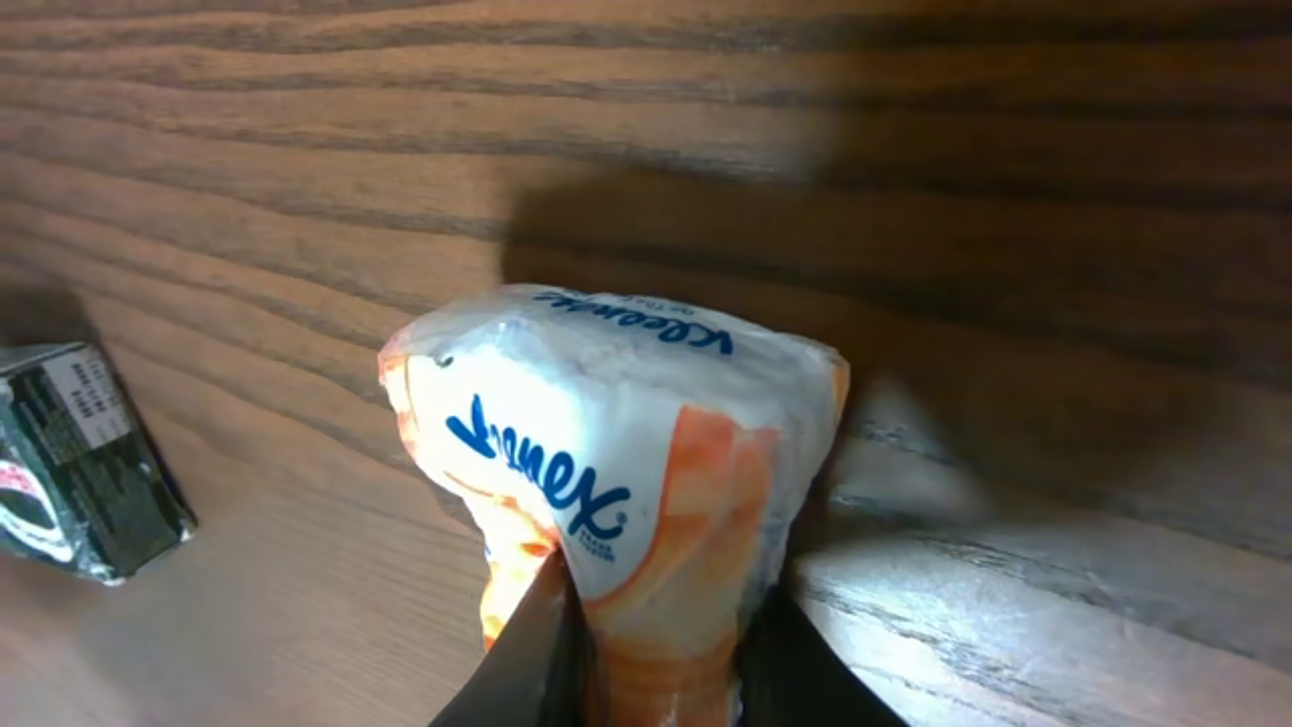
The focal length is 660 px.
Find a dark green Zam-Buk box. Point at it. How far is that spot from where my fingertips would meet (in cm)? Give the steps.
Where the fingertips would meet: pixel (638, 601), depth ~ 9.5 cm
Dark green Zam-Buk box: pixel (95, 515), depth ~ 16.9 cm
Forward = object depth - fingertip depth = 16.9 - 9.5 = 7.4 cm
Right of the fingertips ~ -14.2 cm
Down from the fingertips ~ 0.6 cm
Distance = sqrt(forward**2 + right**2 + down**2) = sqrt(7.4**2 + (-14.2)**2 + 0.6**2) = 16.0 cm
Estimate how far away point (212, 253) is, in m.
0.13
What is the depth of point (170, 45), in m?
0.11
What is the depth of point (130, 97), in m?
0.12
